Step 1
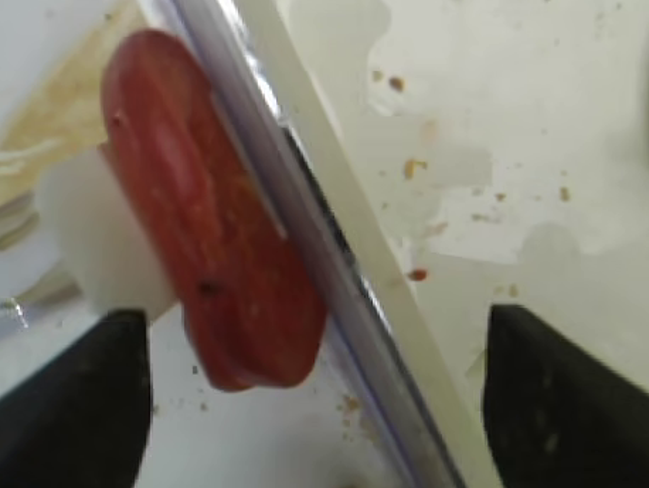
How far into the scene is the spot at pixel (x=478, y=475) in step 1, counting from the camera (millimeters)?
about 211mm

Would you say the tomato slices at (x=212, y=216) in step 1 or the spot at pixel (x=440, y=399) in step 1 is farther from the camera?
the spot at pixel (x=440, y=399) in step 1

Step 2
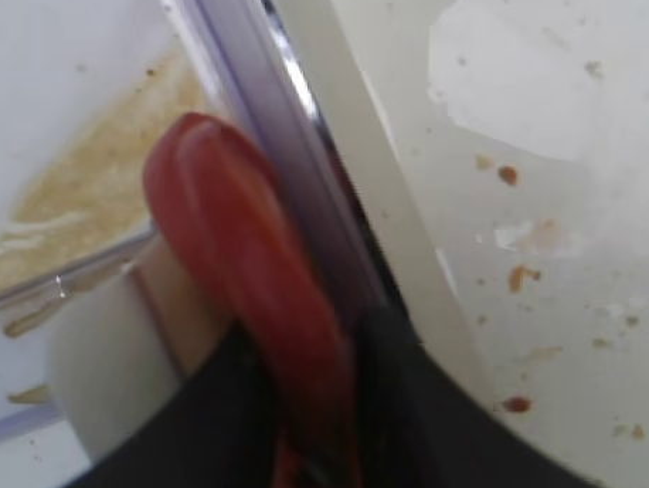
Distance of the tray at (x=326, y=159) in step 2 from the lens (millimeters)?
about 150mm

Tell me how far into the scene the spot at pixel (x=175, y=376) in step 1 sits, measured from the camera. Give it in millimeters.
about 214mm

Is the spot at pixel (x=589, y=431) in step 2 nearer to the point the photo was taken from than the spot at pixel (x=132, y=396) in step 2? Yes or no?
no

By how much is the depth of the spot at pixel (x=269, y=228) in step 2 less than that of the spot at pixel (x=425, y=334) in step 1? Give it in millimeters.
100mm

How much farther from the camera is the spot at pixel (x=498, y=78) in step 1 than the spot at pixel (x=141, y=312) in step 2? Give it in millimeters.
73mm

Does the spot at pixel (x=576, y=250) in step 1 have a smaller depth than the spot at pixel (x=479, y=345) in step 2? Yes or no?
no

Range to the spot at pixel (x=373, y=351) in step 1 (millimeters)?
about 195mm

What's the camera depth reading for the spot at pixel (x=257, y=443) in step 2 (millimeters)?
about 93mm

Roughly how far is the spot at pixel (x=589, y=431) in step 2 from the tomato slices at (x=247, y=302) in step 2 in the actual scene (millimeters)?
about 101mm

